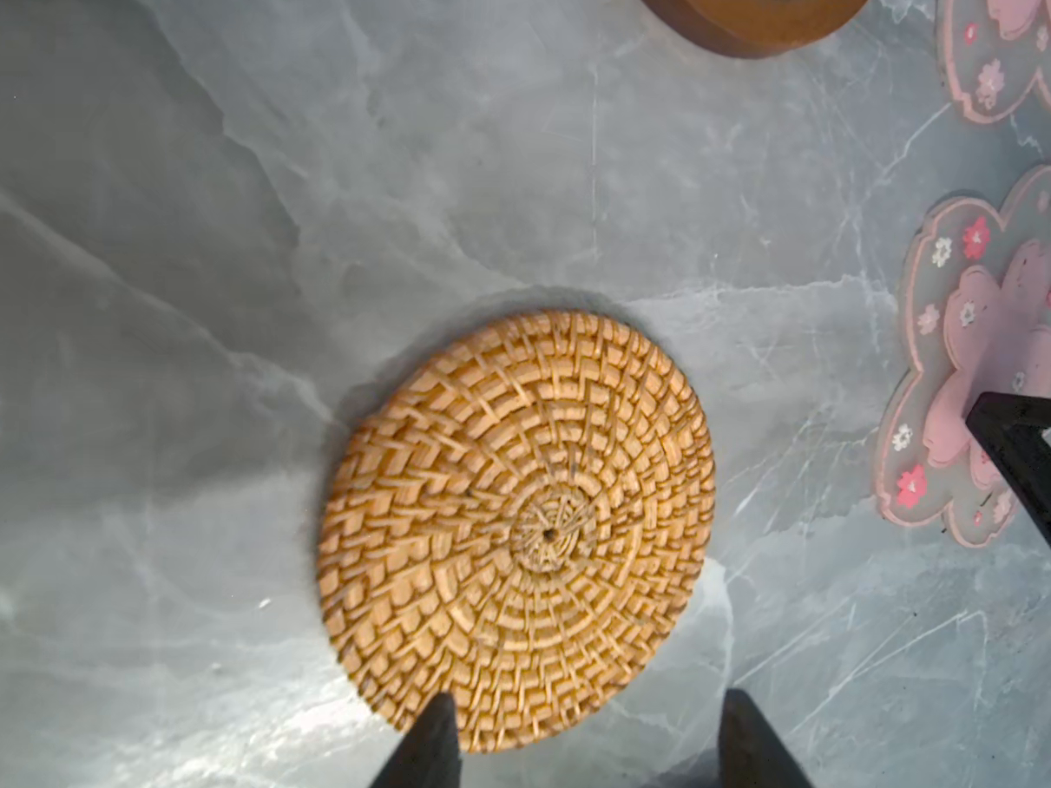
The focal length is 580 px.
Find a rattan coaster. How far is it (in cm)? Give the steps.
Pixel: (521, 508)
Opposite edges: (356, 684), (683, 376)
Span in the image = √((683 − 356)² + (684 − 376)²) = 449 px
Actual span ≈ 10.5 cm
Depth = focal length × actual span ÷ span in the image = 580 × 10.5 ÷ 449 = 13.6 cm
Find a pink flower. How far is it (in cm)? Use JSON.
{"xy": [978, 234], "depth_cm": 22.4}
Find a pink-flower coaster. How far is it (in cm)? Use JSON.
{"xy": [989, 310], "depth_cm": 23.9}
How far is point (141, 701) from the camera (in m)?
0.114
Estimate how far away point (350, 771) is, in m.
0.140
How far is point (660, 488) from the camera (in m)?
0.163
